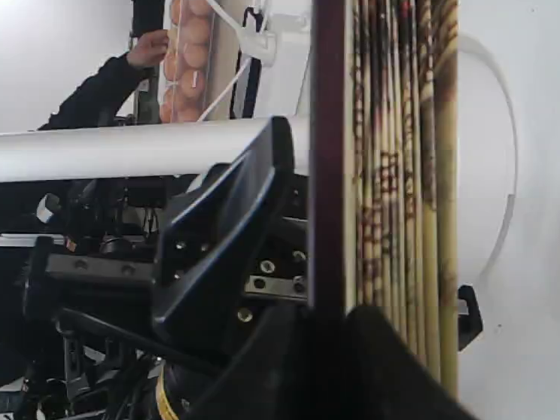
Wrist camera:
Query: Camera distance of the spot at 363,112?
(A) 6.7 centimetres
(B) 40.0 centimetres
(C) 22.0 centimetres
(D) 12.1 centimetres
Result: (D) 12.1 centimetres
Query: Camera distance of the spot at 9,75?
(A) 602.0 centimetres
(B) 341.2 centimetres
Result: (B) 341.2 centimetres
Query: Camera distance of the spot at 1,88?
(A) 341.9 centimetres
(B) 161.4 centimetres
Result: (A) 341.9 centimetres
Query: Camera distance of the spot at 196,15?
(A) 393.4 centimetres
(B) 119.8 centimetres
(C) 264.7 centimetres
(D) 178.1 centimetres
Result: (B) 119.8 centimetres
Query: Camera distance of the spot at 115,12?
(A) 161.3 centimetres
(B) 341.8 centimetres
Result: (B) 341.8 centimetres
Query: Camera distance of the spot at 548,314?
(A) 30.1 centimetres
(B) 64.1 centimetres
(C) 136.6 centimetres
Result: (A) 30.1 centimetres
